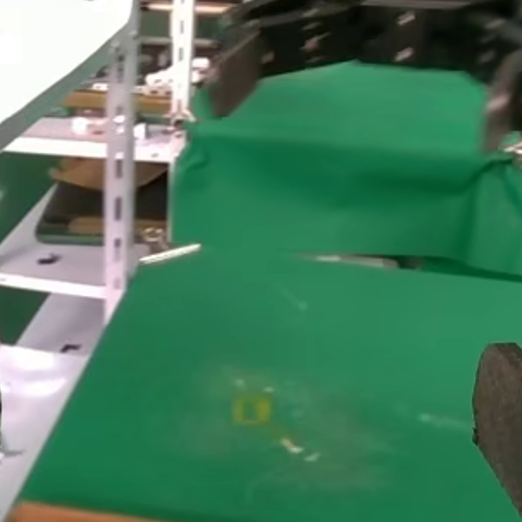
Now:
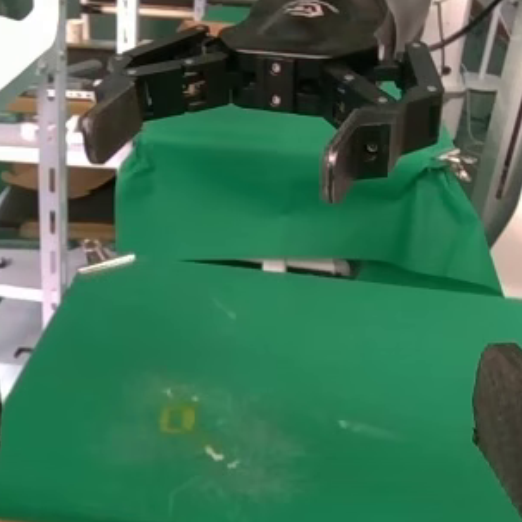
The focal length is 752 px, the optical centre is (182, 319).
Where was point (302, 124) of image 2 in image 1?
[367, 112]
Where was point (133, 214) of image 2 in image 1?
[189, 207]
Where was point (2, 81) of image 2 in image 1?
[80, 57]
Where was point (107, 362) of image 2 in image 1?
[175, 352]
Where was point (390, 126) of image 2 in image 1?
out of view
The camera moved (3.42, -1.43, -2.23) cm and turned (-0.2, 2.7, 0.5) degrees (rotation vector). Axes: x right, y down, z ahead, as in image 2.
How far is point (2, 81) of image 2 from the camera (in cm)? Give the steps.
In image 1: (80, 57)
Lens distortion: small
Without the rotation = (80, 57) rotated by (0.2, -2.7, -0.5) degrees = (41, 53)
Parallax in x = 41 − 2 = 39 px
Pixels from centre = 41 − 182 = -141 px
Depth = (focal length × move right − pixels from centre × move ahead) / parallax = (752 × 3.42 − (-141) × (-2.23)) / 39 = (2571.84 − 314.43) / 39 = 2257.41 / 39 = 57.9 cm
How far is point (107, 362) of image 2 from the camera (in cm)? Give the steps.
In image 1: (175, 352)
Lens distortion: small
Without the rotation = (175, 352) rotated by (0.2, -2.7, -0.5) degrees = (140, 350)
Parallax in x = 140 − 107 = 33 px
Pixels from centre = 140 − 182 = -42 px
Depth = (focal length × move right − pixels from centre × move ahead) / parallax = (752 × 3.42 − (-42) × (-2.23)) / 33 = (2571.84 − 93.66) / 33 = 2478.18 / 33 = 75.1 cm
